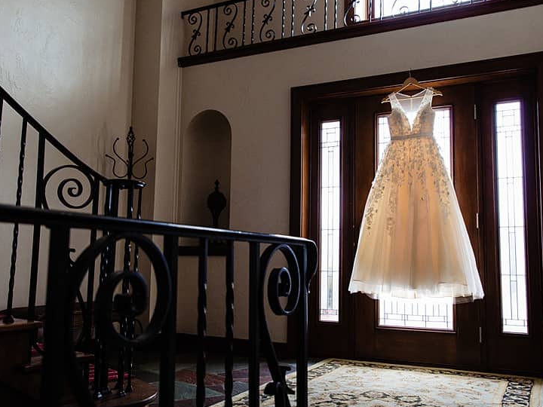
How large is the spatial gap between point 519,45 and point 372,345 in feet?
7.95

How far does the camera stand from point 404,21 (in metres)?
4.05

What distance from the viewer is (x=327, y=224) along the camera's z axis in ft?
14.2

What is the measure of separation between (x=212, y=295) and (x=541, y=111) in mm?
2942

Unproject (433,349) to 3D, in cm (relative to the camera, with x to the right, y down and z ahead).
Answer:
(118, 107, 385)

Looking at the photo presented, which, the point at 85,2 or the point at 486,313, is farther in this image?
the point at 85,2

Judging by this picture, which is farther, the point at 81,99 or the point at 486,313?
the point at 81,99

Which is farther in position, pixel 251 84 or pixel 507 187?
pixel 251 84

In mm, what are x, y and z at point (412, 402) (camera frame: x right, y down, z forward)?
(768, 1084, 2881)

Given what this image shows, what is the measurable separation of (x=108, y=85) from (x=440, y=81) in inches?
108

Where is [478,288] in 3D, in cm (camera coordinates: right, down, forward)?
(133, 54, 338)

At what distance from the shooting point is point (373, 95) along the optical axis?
4.28m

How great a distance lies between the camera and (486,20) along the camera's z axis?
378cm

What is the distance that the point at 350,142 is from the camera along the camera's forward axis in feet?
14.2

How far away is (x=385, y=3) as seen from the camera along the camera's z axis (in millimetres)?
5160

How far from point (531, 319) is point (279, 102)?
256cm

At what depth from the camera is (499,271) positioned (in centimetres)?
368

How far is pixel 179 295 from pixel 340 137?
6.57ft

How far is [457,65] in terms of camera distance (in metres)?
3.85

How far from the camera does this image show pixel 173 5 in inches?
200

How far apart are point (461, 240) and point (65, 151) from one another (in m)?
2.42
